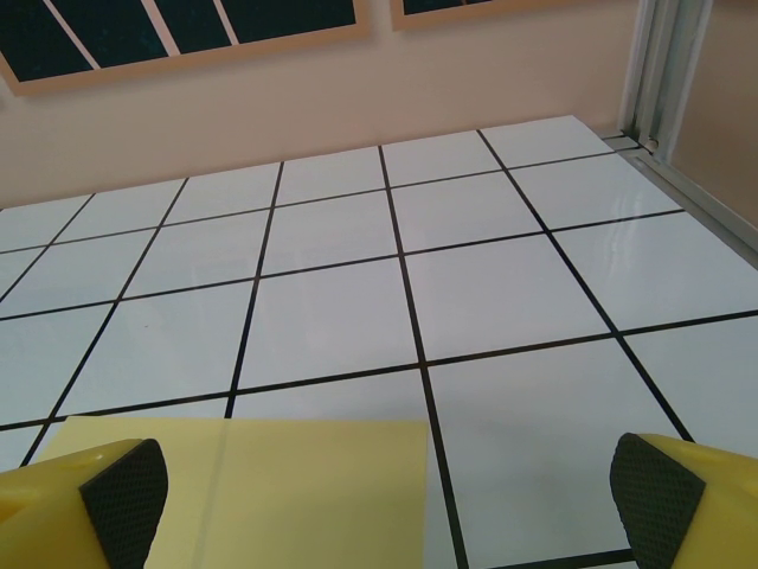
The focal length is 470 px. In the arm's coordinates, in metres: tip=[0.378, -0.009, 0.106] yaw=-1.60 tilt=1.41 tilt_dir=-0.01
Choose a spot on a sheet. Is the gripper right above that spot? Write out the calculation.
Sheet: pixel (296, 486)
Going straight down, the gripper lands: below the picture
Gap right in the picture ≈ -0.052 m
Gap up in the picture ≈ 0.056 m
Picture right, in the arm's axes = (cos(yaw), sin(yaw)) = (cos(-1.60), sin(-1.60)) = (-0.029, -1.000)
Picture up, in the arm's axes = (-sin(yaw), cos(yaw)) = (1.000, -0.029)
Move = gap right · picture right + gap up · picture up = -0.052 · (-0.029, -1.000) + 0.056 · (1.000, -0.029) = (0.058, 0.050) m
Goal = tip + move = (0.378, -0.009) + (0.058, 0.050) = (0.436, 0.041) m
Length of the move = √(0.058² + 0.050²) = 0.077 m
Lined up (within 0.02 m)? 0.077 ≥ 0.02, so no
